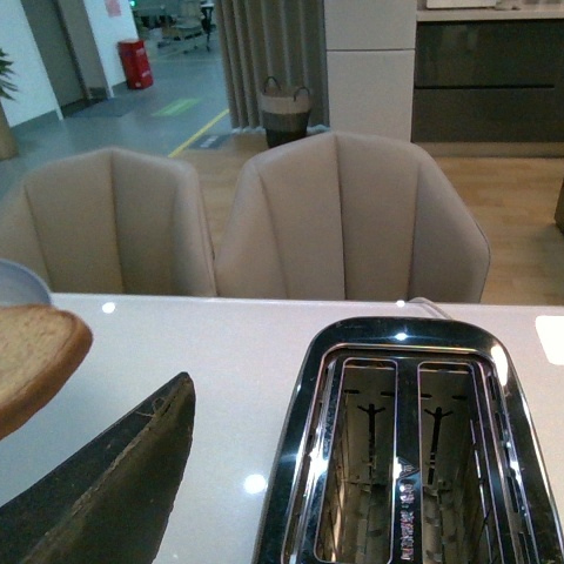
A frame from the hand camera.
Question: If the robot pushed the bread at <13, 358> sideways toward the toaster at <411, 447>, would it push to the right or left, as seen by the camera?
Options: left | right
Answer: right

Question: A point further along the ray from the bread at <13, 358> past the toaster at <411, 447> lies on which side of the toaster at <411, 447>, right or left?
Options: right | left
Answer: right

Question: If the image is covered over from the bottom upward, is the toaster at <411, 447> hidden before the bread at <13, 358>?
Options: no | yes
Answer: yes

